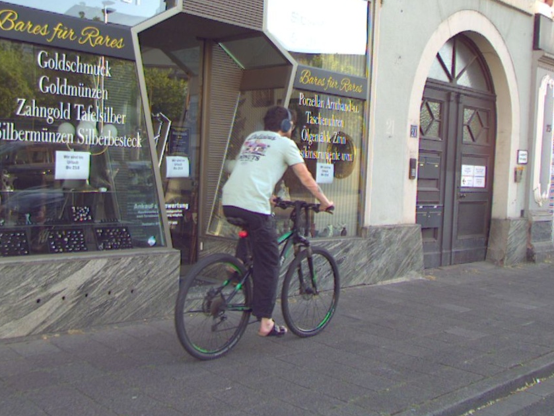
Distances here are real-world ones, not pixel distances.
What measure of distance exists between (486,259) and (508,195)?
1.12m

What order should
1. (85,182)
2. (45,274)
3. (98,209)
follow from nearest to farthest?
(45,274)
(85,182)
(98,209)

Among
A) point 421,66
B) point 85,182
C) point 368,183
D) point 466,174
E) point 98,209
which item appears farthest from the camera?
point 466,174

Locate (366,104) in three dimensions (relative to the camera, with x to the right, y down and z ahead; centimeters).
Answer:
(102, -117, 773)

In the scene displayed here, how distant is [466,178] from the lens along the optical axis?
397 inches

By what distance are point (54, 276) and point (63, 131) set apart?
56.0 inches

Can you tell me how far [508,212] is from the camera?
34.8 feet

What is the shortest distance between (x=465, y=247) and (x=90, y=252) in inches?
258

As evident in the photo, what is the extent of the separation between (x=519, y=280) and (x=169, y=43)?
273 inches

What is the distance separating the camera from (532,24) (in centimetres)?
1060

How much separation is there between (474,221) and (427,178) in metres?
1.47

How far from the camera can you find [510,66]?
10.2 metres

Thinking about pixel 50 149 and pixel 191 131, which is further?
pixel 191 131

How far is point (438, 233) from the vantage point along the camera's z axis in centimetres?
956

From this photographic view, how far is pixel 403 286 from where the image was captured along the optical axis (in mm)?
7775

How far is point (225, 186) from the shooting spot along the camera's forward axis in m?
4.64

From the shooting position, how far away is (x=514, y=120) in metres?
10.5

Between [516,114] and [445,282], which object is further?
[516,114]

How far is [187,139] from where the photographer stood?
690 centimetres

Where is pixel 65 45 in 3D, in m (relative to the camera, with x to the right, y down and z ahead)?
(-1.60, -1.18, 4.76)

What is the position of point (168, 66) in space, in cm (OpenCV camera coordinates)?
(-197, -247, 1167)

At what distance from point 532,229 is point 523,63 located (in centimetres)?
251
